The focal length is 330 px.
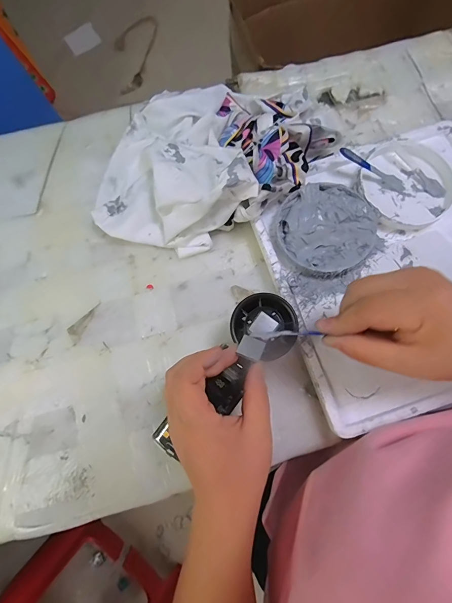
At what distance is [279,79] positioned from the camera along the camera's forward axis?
1.383 ft

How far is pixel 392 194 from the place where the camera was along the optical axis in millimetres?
357

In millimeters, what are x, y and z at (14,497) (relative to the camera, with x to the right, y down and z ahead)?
(-196, 182, 306)

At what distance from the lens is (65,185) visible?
38.6cm

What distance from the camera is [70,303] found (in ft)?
1.150

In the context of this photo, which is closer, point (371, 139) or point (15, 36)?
point (371, 139)

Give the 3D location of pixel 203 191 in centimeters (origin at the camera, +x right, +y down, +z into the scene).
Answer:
(-2.2, -10.8, 32.2)

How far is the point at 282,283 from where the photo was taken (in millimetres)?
332

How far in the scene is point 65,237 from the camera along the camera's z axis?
371mm

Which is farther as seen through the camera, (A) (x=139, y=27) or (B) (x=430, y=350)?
(A) (x=139, y=27)

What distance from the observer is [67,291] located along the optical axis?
1.165 ft

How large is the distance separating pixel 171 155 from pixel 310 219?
0.160 meters

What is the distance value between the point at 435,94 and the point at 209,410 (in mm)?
464

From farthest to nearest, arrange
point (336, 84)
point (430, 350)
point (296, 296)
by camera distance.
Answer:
1. point (336, 84)
2. point (296, 296)
3. point (430, 350)

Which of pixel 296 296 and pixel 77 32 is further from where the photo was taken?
pixel 77 32

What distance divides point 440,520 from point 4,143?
1.777ft

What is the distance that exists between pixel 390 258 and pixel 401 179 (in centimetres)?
9.4

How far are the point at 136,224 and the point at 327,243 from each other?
0.671 feet

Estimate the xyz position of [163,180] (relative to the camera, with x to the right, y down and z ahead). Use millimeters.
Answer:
(-63, -122, 332)

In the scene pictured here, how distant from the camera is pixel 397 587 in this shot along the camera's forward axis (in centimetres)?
16.9

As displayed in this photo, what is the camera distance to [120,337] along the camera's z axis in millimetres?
341

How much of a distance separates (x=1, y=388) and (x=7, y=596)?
1.680ft

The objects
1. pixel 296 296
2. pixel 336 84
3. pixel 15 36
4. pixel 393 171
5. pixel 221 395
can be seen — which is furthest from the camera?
pixel 15 36
